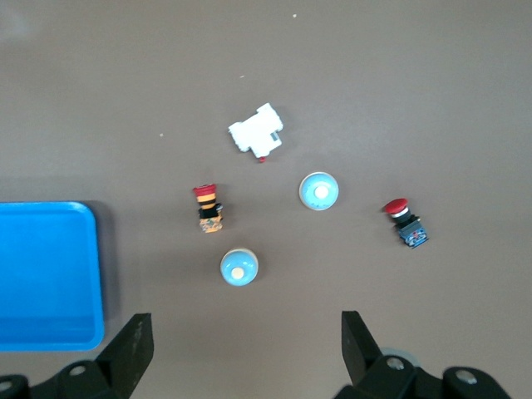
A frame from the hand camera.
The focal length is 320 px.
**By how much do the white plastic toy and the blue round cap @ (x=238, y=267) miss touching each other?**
15 centimetres

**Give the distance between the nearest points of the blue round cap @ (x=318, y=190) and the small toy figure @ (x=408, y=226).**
8 centimetres

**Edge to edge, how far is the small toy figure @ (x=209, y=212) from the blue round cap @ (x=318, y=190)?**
13 centimetres

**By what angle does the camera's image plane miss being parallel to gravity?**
84 deg

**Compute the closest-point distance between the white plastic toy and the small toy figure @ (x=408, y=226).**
20 centimetres

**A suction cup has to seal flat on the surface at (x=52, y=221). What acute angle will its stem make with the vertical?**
1 deg

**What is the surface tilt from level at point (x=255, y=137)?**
1 deg

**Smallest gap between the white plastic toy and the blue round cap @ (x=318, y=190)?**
7 centimetres

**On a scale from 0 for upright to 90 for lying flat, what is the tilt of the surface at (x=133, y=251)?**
90 deg

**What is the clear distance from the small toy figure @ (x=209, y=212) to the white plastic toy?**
7 centimetres

